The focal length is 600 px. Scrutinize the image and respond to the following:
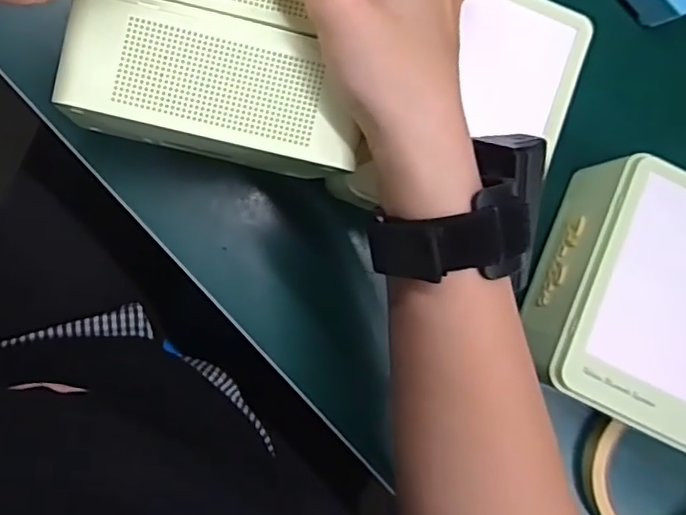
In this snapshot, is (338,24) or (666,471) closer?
(338,24)

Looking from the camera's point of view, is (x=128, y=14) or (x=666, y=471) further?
(x=666, y=471)

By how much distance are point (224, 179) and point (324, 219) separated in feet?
0.21

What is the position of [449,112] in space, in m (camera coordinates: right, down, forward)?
(0.040, -0.058, 0.243)

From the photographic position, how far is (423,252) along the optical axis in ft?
0.77

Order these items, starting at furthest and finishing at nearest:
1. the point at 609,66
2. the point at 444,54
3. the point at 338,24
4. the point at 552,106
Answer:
the point at 609,66
the point at 552,106
the point at 444,54
the point at 338,24

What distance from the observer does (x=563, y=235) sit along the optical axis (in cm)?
39.5

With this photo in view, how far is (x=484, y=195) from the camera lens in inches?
9.47

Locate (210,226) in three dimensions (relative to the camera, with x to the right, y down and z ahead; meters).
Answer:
(-0.080, -0.019, 0.345)

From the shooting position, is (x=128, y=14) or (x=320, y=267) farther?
(x=320, y=267)

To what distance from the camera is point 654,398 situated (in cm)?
37.1

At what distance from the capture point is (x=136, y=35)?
0.757 feet

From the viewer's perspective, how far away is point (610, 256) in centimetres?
35.8

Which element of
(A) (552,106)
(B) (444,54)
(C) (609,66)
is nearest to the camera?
(B) (444,54)

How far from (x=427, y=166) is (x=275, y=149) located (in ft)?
0.22

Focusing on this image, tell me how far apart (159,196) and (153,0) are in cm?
12.8

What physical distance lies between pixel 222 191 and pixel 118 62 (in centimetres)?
12.3

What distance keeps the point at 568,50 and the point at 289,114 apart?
180 millimetres

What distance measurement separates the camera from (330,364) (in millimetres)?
375

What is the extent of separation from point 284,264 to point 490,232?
0.495 feet

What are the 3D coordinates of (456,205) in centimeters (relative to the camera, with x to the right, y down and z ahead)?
(4.0, -2.1, 23.8)

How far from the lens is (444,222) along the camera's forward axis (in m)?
0.23

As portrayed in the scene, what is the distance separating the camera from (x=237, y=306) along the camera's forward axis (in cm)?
35.6
